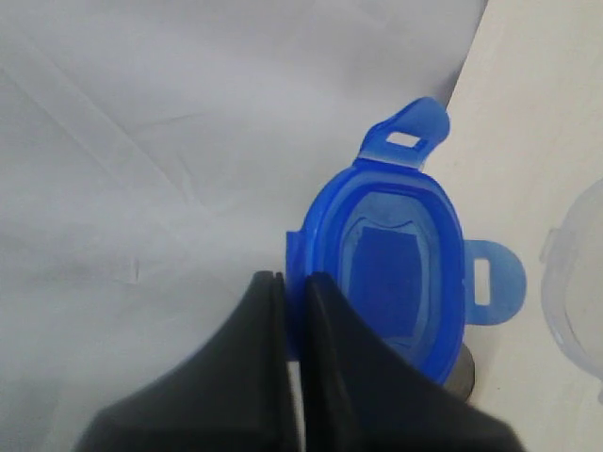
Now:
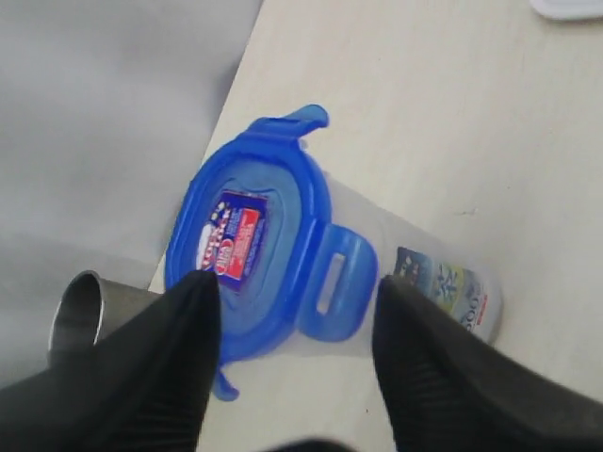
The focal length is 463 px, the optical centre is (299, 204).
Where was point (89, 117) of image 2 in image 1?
[309, 145]
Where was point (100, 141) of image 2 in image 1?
[319, 168]
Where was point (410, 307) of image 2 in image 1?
on the gripper
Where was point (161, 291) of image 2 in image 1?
hidden
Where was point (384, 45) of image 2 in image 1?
out of view
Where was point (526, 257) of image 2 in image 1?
out of view
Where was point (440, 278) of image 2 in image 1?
out of view
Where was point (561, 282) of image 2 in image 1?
out of view
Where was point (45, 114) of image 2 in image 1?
[274, 146]
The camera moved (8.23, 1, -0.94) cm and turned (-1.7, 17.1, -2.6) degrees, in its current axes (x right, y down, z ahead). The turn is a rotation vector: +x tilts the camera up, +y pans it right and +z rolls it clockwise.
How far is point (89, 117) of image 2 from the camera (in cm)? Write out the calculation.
In image 1: (309, 145)
Lens distortion: small
Without the rotation = (309, 145) rotated by (1.7, -17.1, 2.6) degrees = (170, 126)
Parallax in x = 170 - 89 = 81 px
Pixels from centre = 170 - 299 = -129 px
Depth = (focal length × move right - pixels from centre × move ahead) / parallax = (463 × 8.23 - (-129) × (-0.94)) / 81 = (3810.49 - 121.26) / 81 = 3689.23 / 81 = 45.5 cm
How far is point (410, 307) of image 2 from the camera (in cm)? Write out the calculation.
In image 1: it moves with the camera, so can't triangulate
Estimated depth ≈ 10.0 cm
